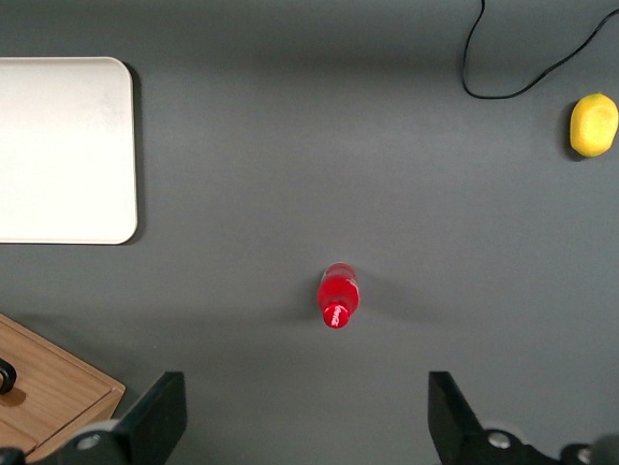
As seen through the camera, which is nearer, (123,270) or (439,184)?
(439,184)

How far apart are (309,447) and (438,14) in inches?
26.14

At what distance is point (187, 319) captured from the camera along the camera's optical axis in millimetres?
634

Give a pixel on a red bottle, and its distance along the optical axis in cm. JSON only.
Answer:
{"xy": [338, 295], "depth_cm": 45.3}

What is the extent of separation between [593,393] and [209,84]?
0.727m

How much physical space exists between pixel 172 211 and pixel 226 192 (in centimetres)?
8.7

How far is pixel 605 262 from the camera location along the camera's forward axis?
573 millimetres

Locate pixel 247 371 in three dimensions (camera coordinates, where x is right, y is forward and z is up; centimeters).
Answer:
(-9.4, 63.4, -21.2)

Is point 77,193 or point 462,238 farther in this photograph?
point 77,193

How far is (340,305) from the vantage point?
42.6 centimetres

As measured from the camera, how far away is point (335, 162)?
1.945 ft

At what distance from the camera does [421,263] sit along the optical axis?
0.596 m

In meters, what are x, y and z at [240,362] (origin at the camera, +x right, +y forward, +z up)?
(-0.104, 0.633, -0.198)

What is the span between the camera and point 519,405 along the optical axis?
0.603m

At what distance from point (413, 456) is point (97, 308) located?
0.538m

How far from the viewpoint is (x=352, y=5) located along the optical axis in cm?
57.1

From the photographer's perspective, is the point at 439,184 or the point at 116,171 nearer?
the point at 439,184

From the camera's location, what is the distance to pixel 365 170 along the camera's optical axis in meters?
0.590
